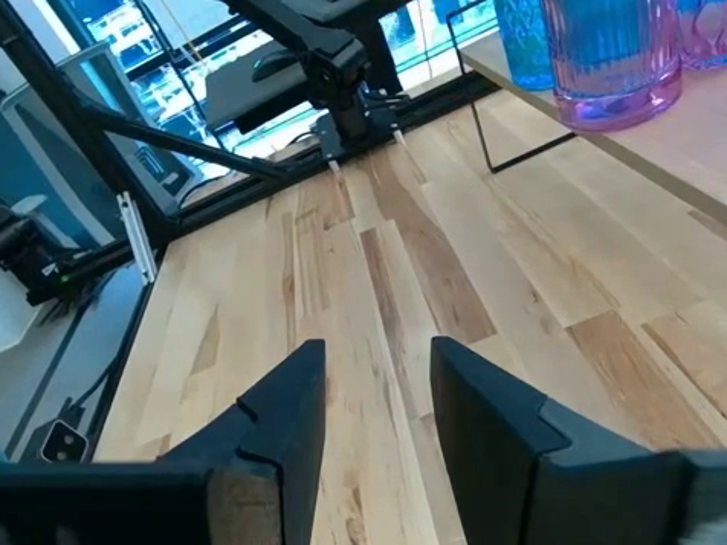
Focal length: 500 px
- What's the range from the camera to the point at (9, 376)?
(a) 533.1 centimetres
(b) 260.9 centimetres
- b
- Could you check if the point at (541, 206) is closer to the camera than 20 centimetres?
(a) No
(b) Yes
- a
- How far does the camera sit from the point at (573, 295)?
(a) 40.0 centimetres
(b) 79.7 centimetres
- a
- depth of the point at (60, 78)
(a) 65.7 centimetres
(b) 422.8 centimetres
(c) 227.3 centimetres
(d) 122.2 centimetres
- a
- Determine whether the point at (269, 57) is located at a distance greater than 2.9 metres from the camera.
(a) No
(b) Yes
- a
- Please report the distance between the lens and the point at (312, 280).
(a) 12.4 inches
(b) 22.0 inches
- b
